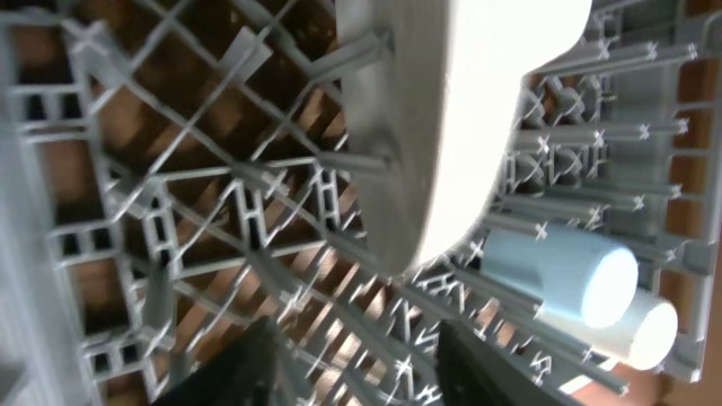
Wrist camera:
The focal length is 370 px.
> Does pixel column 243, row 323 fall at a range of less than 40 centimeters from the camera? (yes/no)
yes
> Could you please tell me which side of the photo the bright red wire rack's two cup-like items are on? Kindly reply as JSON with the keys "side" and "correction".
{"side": "right", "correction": "The rack is grey, not bright red."}
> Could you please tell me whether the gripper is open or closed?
It appears open.
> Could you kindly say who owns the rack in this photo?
Can't tell from the photo.
